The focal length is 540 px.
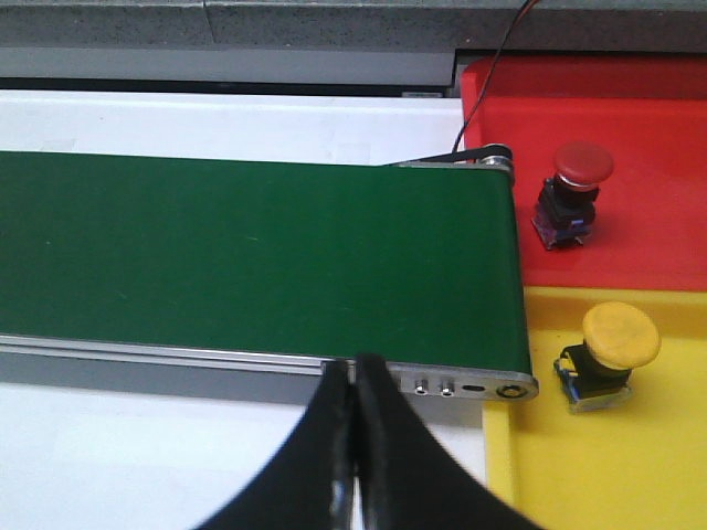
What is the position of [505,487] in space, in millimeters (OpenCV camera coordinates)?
(80, 122, 283)

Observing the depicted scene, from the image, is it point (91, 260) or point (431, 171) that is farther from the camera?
point (431, 171)

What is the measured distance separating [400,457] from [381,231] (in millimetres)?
271

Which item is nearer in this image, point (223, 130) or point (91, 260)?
point (91, 260)

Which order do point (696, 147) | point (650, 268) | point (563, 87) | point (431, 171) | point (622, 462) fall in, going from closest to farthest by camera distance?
point (622, 462) → point (431, 171) → point (650, 268) → point (696, 147) → point (563, 87)

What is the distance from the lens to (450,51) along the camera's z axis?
48.7cm

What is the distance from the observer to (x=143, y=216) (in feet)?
1.183

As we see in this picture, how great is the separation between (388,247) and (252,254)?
8.4 centimetres

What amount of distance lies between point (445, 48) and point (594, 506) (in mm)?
371

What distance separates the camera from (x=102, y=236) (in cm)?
35.3

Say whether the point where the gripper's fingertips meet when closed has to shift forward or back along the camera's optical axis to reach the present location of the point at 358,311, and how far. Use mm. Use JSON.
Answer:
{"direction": "forward", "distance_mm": 192}

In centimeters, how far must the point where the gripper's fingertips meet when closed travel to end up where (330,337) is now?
18.5

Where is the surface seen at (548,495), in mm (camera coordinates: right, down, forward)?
(111, 136, 307)

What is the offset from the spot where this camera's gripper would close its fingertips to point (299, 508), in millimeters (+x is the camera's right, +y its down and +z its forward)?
(-9, -2, -52)

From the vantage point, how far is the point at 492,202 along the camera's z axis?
1.157 ft

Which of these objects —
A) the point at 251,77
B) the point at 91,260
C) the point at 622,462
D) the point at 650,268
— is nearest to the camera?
the point at 622,462

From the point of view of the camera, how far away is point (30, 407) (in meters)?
0.358

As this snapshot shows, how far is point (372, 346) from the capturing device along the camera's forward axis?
295mm

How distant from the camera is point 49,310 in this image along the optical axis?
32.0cm

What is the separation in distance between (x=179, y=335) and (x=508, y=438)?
7.49 inches

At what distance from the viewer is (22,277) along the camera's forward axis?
0.335 meters

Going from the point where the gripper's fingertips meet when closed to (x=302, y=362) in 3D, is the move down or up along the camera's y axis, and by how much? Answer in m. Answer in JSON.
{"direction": "down", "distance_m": 0.028}

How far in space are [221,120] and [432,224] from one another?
0.904 feet

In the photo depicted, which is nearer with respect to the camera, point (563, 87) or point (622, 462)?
point (622, 462)

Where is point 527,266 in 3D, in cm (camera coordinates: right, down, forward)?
(13.1, 1.1, 40.3)

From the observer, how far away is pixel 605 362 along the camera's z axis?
280 mm

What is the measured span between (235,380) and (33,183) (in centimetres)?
19.9
